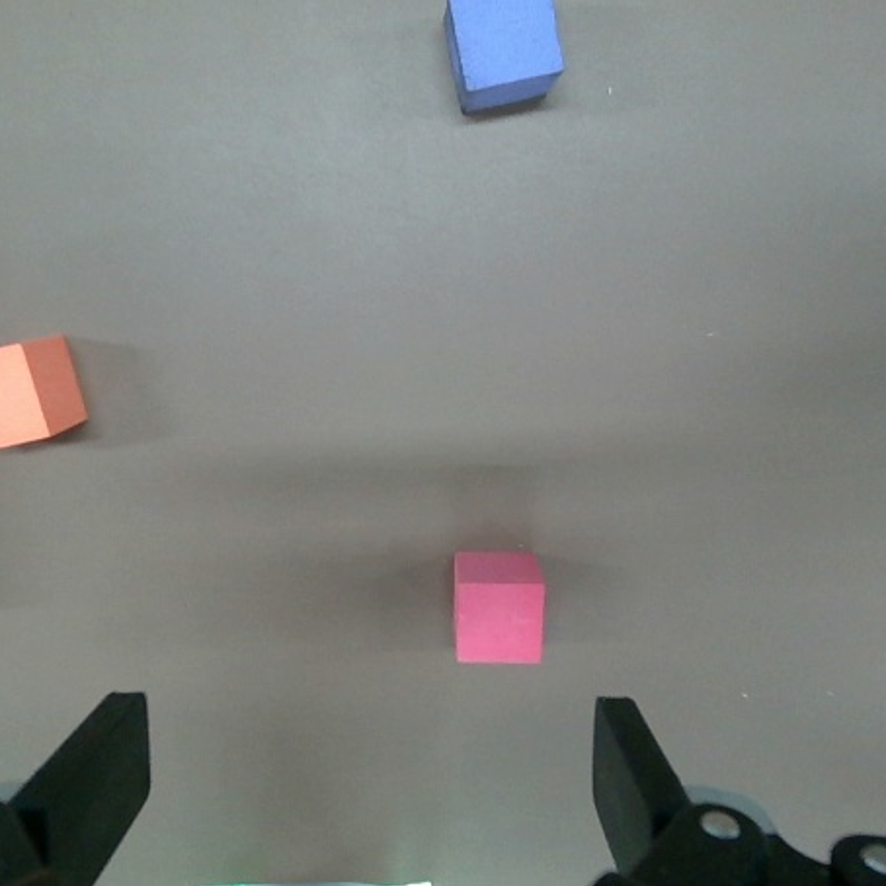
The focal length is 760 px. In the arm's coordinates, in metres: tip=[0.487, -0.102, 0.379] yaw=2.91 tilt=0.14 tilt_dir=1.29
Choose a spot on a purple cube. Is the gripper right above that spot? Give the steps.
Purple cube: pixel (502, 38)
Going straight down, the gripper lands at: (410, 391)
Error right in the picture: about 0.059 m
Error up in the picture: about 0.218 m
Picture right, in the arm's axes = (cos(yaw), sin(yaw)) = (cos(2.91), sin(2.91)) = (-0.973, 0.230)
Picture up, in the arm's axes = (-sin(yaw), cos(yaw)) = (-0.230, -0.973)
Move = error right * picture right + error up * picture up = 0.059 * (-0.973, 0.230) + 0.218 * (-0.230, -0.973) = (-0.108, -0.199) m
Target = tip + move = (0.487, -0.102) + (-0.108, -0.199) = (0.379, -0.301) m
Length of the move = sqrt((-0.108)^2 + (-0.199)^2) = 0.226 m
Lined up (within 0.02 m)? 0.226 >= 0.02, so no
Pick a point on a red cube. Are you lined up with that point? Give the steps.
Red cube: pixel (496, 605)
Going straight down, the gripper lands at: (410, 391)
Error right in the picture: about 0.055 m
Error up in the picture: about -0.135 m
Picture right, in the arm's axes = (cos(yaw), sin(yaw)) = (cos(2.91), sin(2.91)) = (-0.973, 0.230)
Picture up, in the arm's axes = (-sin(yaw), cos(yaw)) = (-0.230, -0.973)
Move = error right * picture right + error up * picture up = 0.055 * (-0.973, 0.230) + (-0.135) * (-0.230, -0.973) = (-0.022, 0.144) m
Target = tip + move = (0.487, -0.102) + (-0.022, 0.144) = (0.465, 0.042) m
Length of the move = sqrt((-0.022)^2 + 0.144^2) = 0.146 m
Lined up (within 0.02 m)? 0.146 >= 0.02, so no
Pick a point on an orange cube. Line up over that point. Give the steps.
Orange cube: pixel (6, 395)
Going straight down, the gripper lands at: (410, 391)
Error right in the picture: about -0.255 m
Error up in the picture: about 0.016 m
Picture right, in the arm's axes = (cos(yaw), sin(yaw)) = (cos(2.91), sin(2.91)) = (-0.973, 0.230)
Picture up, in the arm's axes = (-sin(yaw), cos(yaw)) = (-0.230, -0.973)
Move = error right * picture right + error up * picture up = -0.255 * (-0.973, 0.230) + 0.016 * (-0.230, -0.973) = (0.244, -0.074) m
Target = tip + move = (0.487, -0.102) + (0.244, -0.074) = (0.731, -0.176) m
Length of the move = sqrt(0.244^2 + (-0.074)^2) = 0.255 m
Lined up already (within 0.02 m)? 0.255 >= 0.02, so no
